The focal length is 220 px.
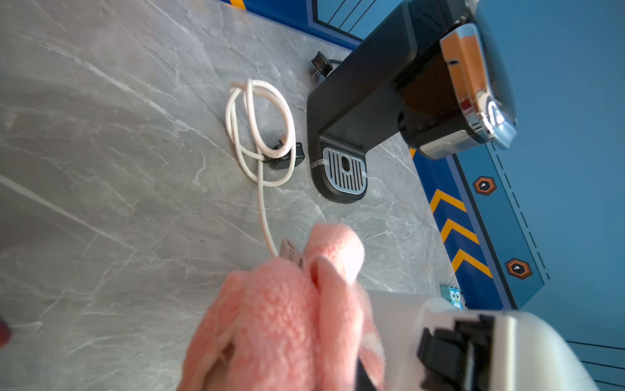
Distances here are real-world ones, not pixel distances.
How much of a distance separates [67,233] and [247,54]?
308mm

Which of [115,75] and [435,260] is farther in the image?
[435,260]

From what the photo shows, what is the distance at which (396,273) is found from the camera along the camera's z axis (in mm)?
418

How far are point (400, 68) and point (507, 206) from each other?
49.4 centimetres

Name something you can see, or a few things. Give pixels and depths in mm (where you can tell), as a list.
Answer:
- cloth (287,314)
- black machine (372,101): 292 mm
- cord (260,132)

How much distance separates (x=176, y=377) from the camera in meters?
0.08

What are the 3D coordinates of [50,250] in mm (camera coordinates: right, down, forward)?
(-201, 43, 172)

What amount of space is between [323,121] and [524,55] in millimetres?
492

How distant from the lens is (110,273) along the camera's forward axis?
0.618ft

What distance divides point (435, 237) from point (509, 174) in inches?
8.42

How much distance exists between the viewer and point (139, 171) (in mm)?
221

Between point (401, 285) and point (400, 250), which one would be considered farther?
point (400, 250)

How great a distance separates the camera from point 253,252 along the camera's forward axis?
26.5 centimetres

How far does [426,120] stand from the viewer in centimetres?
23.7

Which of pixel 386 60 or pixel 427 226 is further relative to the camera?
pixel 427 226

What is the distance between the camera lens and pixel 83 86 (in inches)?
8.40

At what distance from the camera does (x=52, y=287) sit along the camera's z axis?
0.17 meters

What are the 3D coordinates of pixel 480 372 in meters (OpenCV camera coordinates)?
(0.050, 0.048, 0.062)
